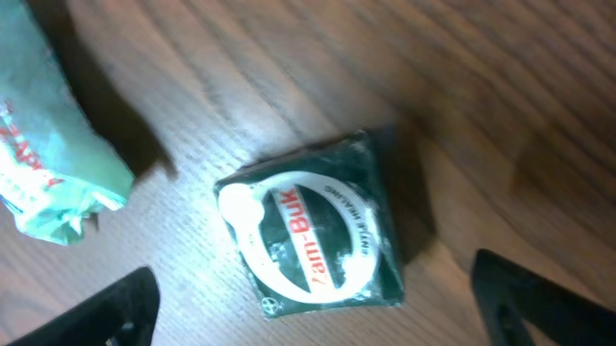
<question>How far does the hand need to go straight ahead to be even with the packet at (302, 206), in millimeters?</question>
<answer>around 28mm</answer>
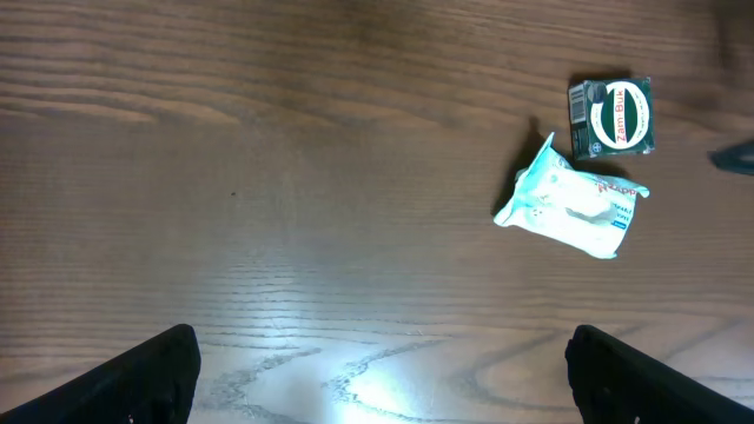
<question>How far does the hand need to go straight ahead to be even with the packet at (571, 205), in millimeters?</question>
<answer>around 208mm</answer>
